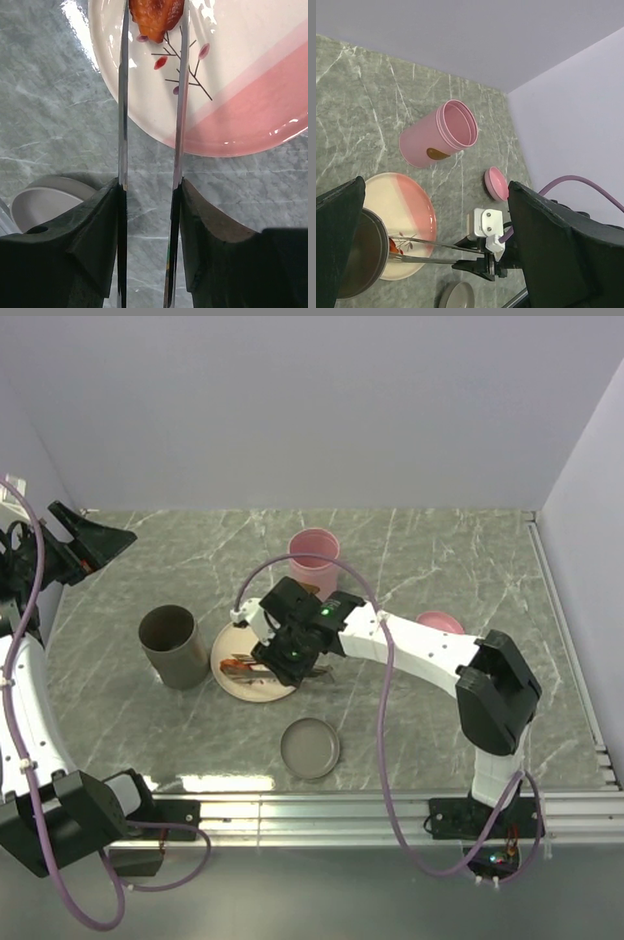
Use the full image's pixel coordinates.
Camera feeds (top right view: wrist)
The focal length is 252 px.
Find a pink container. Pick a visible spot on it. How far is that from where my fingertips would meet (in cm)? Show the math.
Where the fingertips would meet: at (435, 185), depth ≈ 14.9 cm
Pink container: at (427, 135), depth ≈ 52.5 cm
Forward = object depth - fingertip depth = 52.5 - 14.9 = 37.6 cm
Right of the fingertips ≈ -3.2 cm
Down from the fingertips ≈ -6.1 cm
Straight-line distance = √(forward² + right² + down²) = √(37.6² + (-3.2)² + (-6.1)²) = 38.2 cm
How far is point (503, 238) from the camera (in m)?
0.333
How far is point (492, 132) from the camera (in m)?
0.905
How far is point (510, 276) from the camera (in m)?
0.712
